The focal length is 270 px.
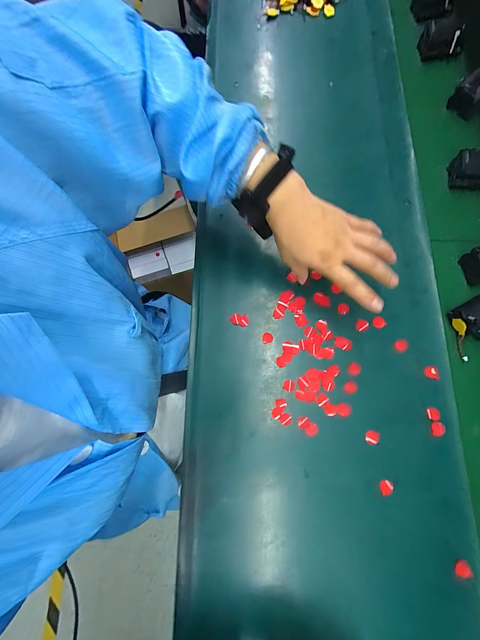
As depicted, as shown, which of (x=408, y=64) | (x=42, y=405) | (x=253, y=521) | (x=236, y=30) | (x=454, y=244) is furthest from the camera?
(x=236, y=30)

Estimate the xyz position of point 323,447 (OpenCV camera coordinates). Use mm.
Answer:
(108, 165, 354)

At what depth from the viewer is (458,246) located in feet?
1.39

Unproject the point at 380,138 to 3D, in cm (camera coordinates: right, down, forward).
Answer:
(24.7, -31.8, 48.1)

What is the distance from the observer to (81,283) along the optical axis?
21.5cm

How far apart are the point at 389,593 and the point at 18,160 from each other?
1.800ft

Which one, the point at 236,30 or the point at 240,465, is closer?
the point at 240,465

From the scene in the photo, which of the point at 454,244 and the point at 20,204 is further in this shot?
the point at 454,244

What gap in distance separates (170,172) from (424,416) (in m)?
0.44

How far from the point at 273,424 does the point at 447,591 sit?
0.866 ft

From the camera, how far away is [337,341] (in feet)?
1.28

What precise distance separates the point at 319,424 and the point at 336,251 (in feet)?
0.73

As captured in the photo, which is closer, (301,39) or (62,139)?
(62,139)

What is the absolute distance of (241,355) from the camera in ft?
1.29

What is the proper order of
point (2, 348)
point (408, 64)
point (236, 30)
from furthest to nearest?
point (236, 30), point (408, 64), point (2, 348)

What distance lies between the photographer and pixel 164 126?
0.865ft

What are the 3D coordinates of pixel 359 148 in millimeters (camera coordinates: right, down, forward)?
(217, -313, 500)

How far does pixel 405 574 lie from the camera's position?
325 millimetres

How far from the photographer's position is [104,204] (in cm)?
25.2

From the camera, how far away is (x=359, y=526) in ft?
1.12

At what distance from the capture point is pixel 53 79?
7.80 inches

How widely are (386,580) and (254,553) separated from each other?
0.16 m

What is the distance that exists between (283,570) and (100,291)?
0.38m
